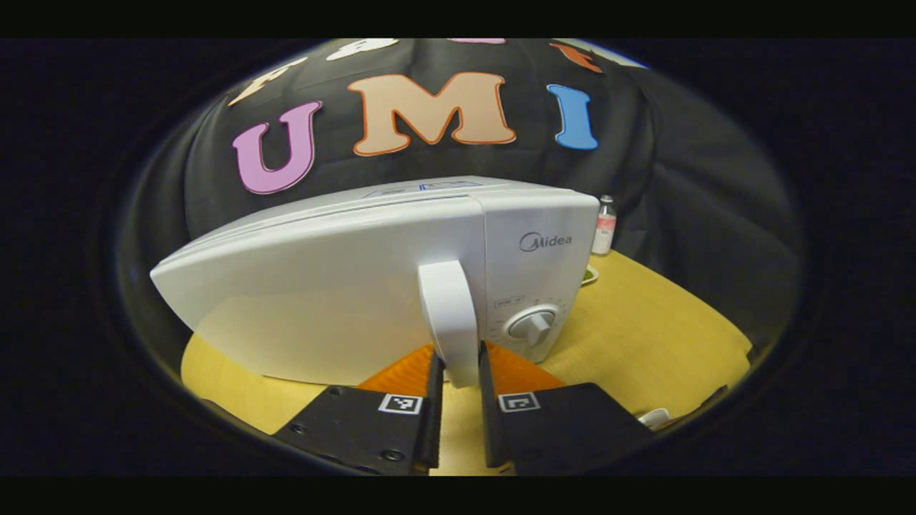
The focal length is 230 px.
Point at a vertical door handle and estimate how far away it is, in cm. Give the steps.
Position in the image: (449, 315)
Opposite edges: (430, 329), (476, 317)
Size in the image = sqrt((476 - 430)**2 + (329 - 317)**2) = 48 px
Physical size ~ 2.1 cm
Distance from the camera = focal length * physical size / size in the image = 230 * 2.1 / 48 = 10.1 cm
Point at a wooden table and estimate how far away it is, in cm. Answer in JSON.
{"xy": [643, 322], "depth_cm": 25.6}
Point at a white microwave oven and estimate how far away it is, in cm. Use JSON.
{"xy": [344, 285], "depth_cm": 11.0}
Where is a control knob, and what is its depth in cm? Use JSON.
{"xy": [530, 327], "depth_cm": 15.0}
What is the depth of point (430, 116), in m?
0.380
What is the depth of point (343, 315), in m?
0.121
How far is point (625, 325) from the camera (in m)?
0.264
